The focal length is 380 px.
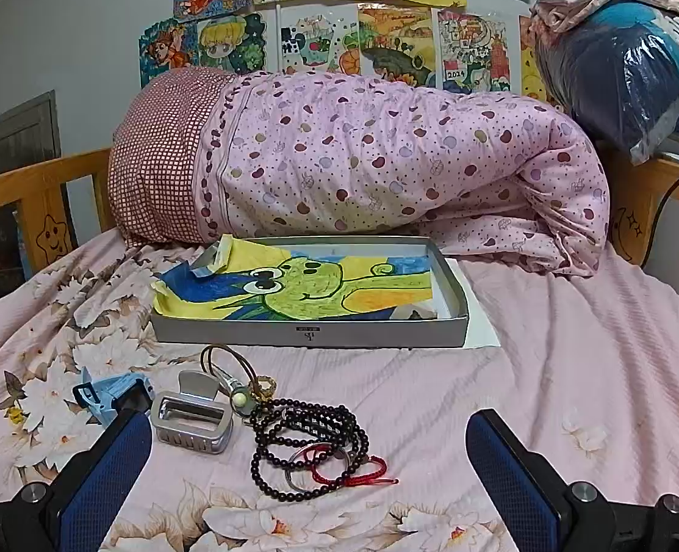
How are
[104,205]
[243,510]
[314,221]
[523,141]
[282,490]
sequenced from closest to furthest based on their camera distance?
[243,510] → [282,490] → [523,141] → [314,221] → [104,205]

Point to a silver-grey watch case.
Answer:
(192, 420)

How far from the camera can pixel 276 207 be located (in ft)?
1.87

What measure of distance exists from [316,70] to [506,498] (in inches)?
51.56

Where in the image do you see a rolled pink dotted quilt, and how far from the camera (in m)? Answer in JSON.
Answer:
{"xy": [365, 167], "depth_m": 0.534}

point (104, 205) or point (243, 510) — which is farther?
point (104, 205)

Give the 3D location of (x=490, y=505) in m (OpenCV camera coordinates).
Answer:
(0.101, 0.144, 0.195)

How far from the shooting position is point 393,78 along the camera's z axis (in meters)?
1.15

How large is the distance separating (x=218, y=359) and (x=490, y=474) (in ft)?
1.04

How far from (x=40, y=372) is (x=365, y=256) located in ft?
1.57

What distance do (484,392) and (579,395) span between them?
91mm

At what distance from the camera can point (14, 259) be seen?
1.38 meters

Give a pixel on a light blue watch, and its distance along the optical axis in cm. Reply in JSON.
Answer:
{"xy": [114, 392], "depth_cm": 25.1}

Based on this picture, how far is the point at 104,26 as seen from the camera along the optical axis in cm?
103.3

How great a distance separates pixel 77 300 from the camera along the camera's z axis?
433 mm

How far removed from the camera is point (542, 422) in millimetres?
253

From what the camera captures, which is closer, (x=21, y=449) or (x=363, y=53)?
(x=21, y=449)

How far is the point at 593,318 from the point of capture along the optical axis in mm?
373

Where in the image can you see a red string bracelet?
(359, 480)

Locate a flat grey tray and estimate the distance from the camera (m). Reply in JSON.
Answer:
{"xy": [310, 334], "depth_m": 0.371}

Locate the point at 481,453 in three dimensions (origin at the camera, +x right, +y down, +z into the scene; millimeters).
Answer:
(43, 51, 96)

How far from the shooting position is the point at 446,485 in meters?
0.22
